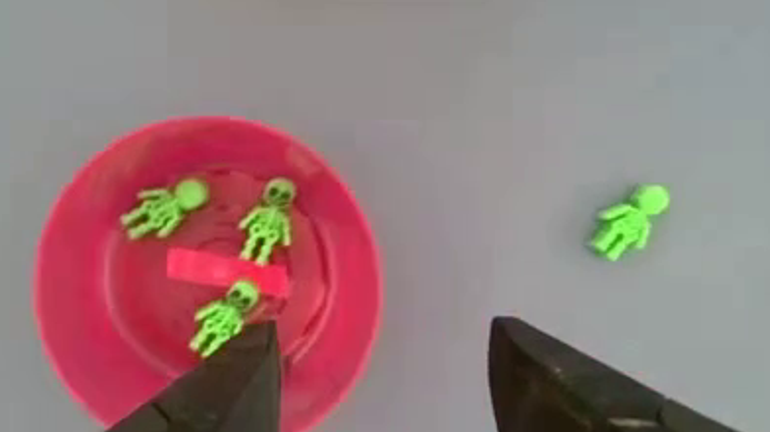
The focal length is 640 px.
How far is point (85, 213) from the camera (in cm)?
22.7
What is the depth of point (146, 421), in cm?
7.1
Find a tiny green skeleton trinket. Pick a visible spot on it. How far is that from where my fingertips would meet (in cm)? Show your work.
Where the fingertips would meet: pixel (381, 359), depth ≈ 10.9 cm
Tiny green skeleton trinket: pixel (220, 315), depth ≈ 24.7 cm
Ahead = object depth - fingertip depth = 24.7 - 10.9 = 13.8 cm
Right of the fingertips ≈ -4.9 cm
Down from the fingertips ≈ 0.6 cm
Distance = √(ahead² + right² + down²) = √(13.8² + (-4.9)² + 0.6²) = 14.7 cm
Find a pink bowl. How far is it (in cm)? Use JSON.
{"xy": [120, 289], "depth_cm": 25.5}
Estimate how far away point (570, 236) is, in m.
0.265
